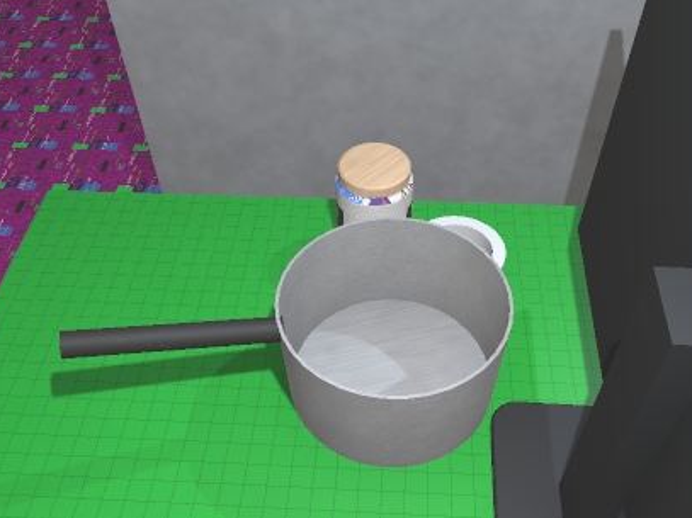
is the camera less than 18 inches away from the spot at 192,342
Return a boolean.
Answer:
false
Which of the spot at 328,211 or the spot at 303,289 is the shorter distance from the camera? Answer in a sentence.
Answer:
The spot at 303,289 is nearer the lens.
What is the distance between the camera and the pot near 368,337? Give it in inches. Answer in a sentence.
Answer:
I'd estimate 28.5 inches.
